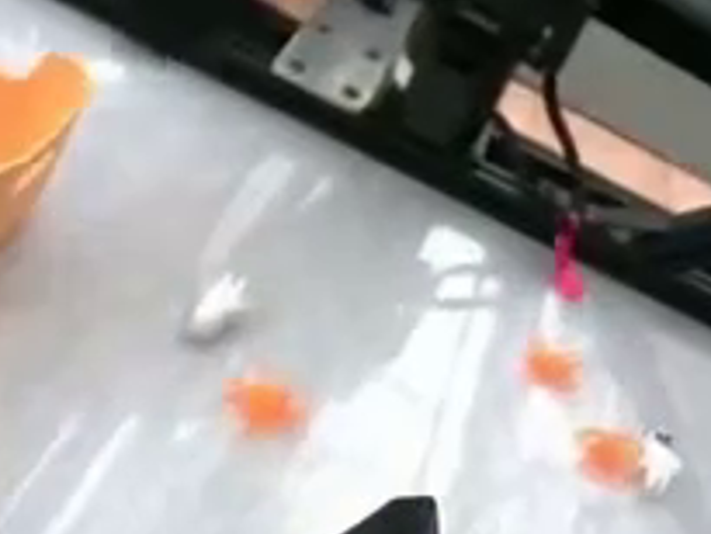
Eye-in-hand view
**How far away from the viewer does the spot at (123, 289) sit? Reply in plain English.**
The z-distance from the camera to the spot at (123, 289) is 45.0 centimeters.

**What's the 3D distance the spot at (584, 223) to the spot at (341, 310)? Reply in plain English.**
From the spot at (584, 223) to the spot at (341, 310) it is 17.2 centimeters.

**Find the depth of the spot at (639, 95). Reply in plain English.**
From the lens, the spot at (639, 95) is about 89.4 centimeters away.

**Can you tell if the spot at (667, 293) is more than 40 centimeters away from the camera?**
Yes.

**What is the depth value of the spot at (341, 310)? Reply in plain English.**
The estimated depth of the spot at (341, 310) from the camera is 48.9 centimeters.

**What's the distance from my viewpoint to the spot at (574, 95)? Reply in plain English.**
From where the picture was taken, the spot at (574, 95) is about 91.7 centimeters away.

**Distance of the spot at (584, 223) from the lens? Reply in plain English.**
The distance from the camera to the spot at (584, 223) is 59.6 centimeters.

**So how far away from us is the spot at (182, 521) in this picture? Reply in plain English.**
From the viewpoint of this photo, the spot at (182, 521) is 37.4 centimeters away.

